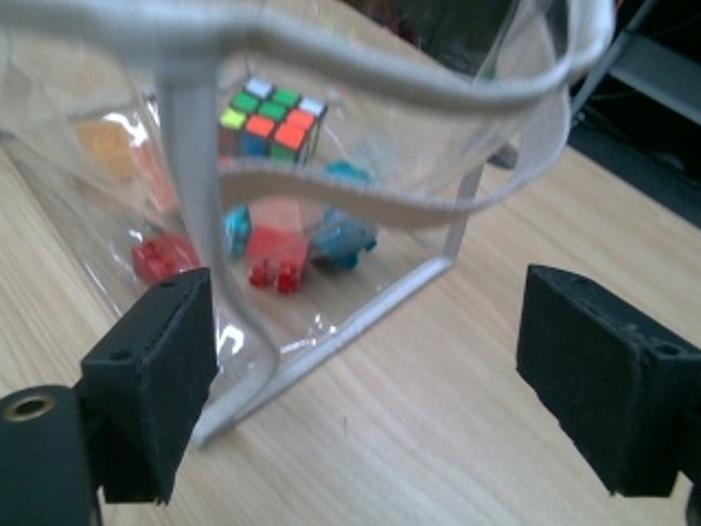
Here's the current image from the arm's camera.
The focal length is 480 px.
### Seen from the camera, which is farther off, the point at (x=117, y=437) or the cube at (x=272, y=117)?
cube at (x=272, y=117)

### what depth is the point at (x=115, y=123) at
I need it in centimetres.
32.8

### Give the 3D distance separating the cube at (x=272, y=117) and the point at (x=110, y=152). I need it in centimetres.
11.7

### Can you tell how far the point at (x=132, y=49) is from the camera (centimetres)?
7.6

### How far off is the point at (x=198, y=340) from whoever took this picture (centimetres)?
8.4

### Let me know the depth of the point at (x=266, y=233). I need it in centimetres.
26.6

